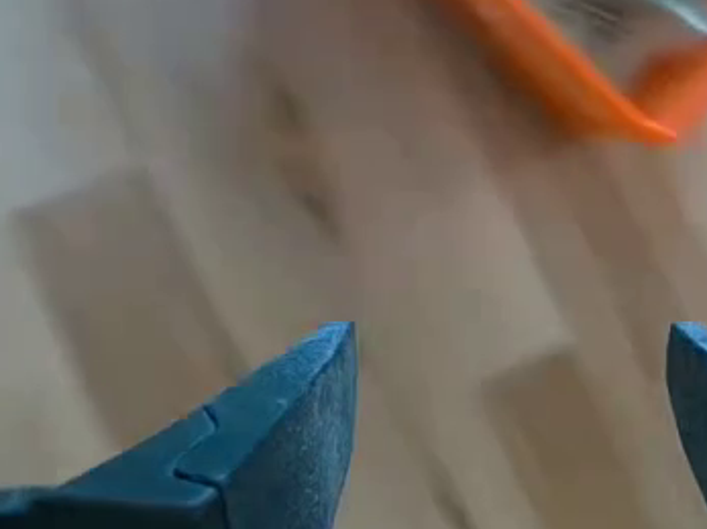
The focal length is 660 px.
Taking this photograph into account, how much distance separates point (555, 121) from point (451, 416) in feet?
0.313

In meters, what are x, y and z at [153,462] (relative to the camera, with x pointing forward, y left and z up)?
(0.067, 0.019, -0.019)

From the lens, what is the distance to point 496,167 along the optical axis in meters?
0.199

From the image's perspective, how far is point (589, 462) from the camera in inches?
7.48

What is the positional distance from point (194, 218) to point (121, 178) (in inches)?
0.96

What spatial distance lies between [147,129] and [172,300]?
5.1cm

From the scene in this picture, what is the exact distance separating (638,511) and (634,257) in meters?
0.076

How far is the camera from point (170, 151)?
0.669 ft

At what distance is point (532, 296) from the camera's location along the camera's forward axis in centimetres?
19.5

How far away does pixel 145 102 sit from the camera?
0.674ft

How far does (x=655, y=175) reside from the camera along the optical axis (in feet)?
0.642

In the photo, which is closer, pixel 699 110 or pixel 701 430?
pixel 701 430

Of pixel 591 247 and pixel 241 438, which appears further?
pixel 591 247

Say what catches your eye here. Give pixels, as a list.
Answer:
- bin [602,70]

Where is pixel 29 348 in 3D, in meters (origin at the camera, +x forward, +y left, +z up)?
(0.201, 0.089, -0.023)

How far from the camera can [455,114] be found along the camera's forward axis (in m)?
0.201

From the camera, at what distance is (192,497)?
6.0 centimetres
